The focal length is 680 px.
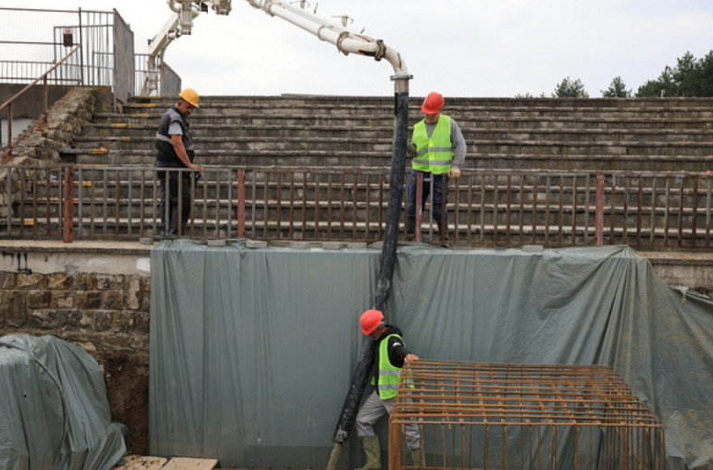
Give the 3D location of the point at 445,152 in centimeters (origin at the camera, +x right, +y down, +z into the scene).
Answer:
(96, -88, 721)

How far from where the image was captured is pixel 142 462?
6.89 meters

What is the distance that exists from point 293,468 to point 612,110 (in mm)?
9086

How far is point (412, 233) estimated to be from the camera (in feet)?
24.9

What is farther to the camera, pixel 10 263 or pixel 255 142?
pixel 255 142

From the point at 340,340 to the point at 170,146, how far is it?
2.90 meters

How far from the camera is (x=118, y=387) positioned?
23.8 ft

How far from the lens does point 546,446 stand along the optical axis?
651 cm

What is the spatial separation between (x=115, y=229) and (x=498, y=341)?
14.1ft

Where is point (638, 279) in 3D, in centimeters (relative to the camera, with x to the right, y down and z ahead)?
(271, 43, 645)

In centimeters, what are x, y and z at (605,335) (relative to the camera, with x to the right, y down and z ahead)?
(241, 97, 649)

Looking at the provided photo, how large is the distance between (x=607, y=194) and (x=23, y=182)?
6.98 meters

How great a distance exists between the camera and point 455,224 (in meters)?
7.09

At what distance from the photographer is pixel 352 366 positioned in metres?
6.90

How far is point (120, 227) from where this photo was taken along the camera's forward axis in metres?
8.39

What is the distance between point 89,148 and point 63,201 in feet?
12.2

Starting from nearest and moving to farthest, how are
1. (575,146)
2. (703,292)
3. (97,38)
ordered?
1. (703,292)
2. (575,146)
3. (97,38)

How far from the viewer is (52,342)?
671 cm

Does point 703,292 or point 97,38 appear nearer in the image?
point 703,292

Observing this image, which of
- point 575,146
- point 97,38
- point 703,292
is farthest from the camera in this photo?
point 97,38

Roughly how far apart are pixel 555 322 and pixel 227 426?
348 cm

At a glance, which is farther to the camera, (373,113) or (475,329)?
(373,113)

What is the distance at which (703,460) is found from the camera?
628 cm
